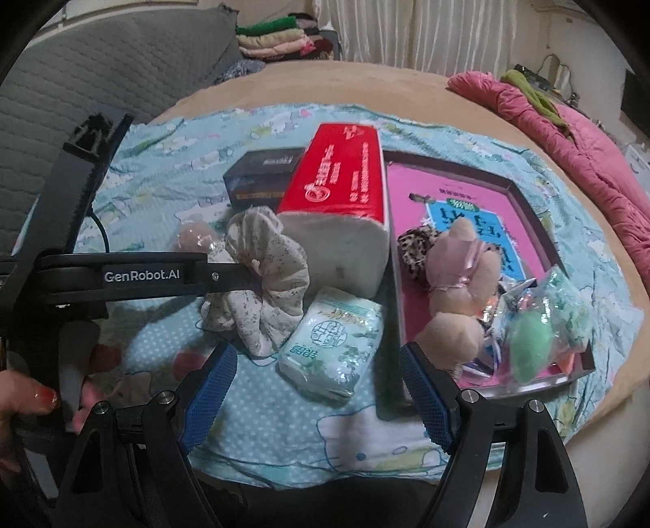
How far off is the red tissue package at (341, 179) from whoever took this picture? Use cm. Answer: 17.1cm
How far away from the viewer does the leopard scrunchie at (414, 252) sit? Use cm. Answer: 20.6cm
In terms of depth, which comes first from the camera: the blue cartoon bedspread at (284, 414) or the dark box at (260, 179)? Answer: the blue cartoon bedspread
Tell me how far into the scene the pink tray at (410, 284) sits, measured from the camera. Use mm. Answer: 205mm
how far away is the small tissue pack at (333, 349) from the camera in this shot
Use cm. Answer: 16.2cm
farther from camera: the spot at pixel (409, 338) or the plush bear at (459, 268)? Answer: the spot at pixel (409, 338)
